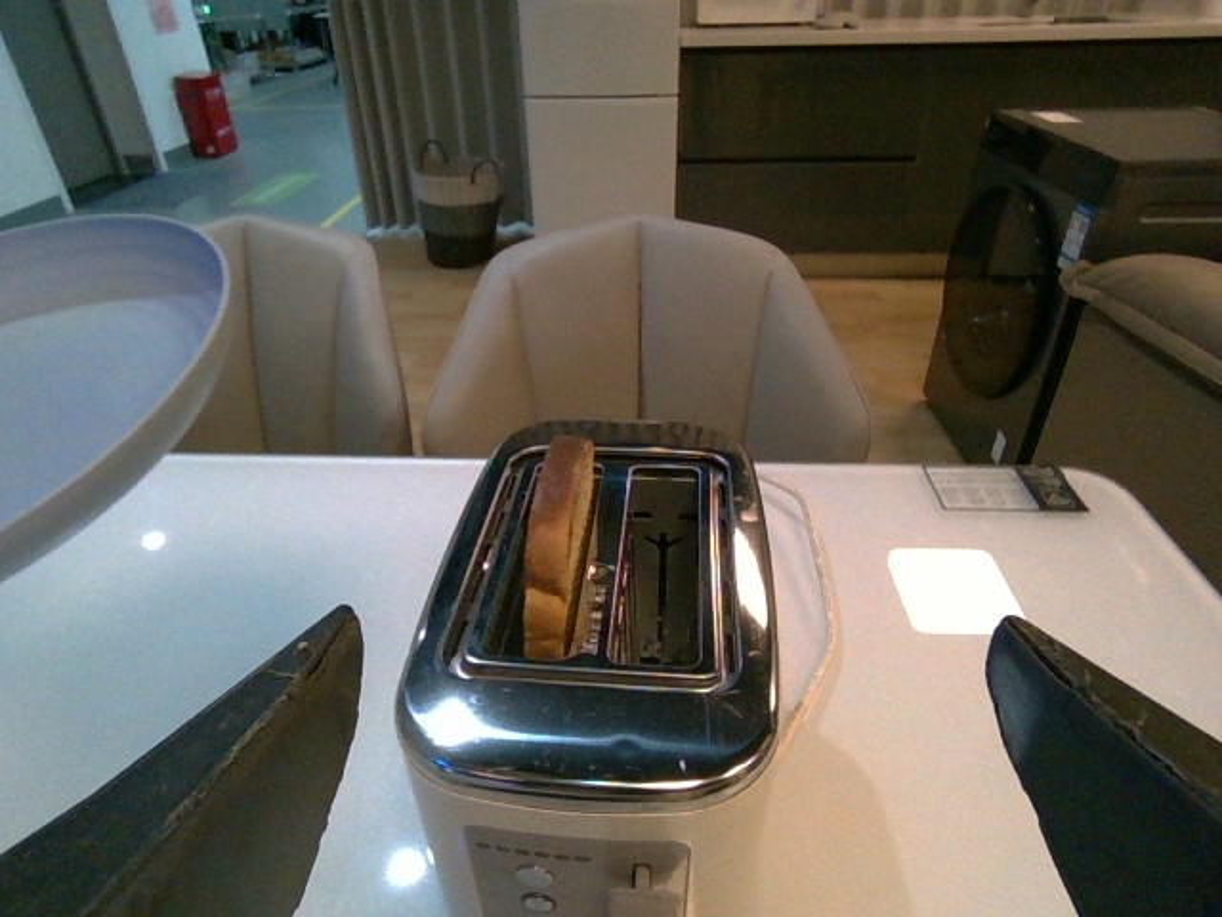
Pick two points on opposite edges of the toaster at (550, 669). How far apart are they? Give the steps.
Actual span ~ 14.4 cm
Edges: (405, 669), (778, 669)
Span in the image = 778 - 405 = 373 px
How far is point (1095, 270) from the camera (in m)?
1.457
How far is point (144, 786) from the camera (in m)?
0.068
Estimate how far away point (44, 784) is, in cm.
45.8
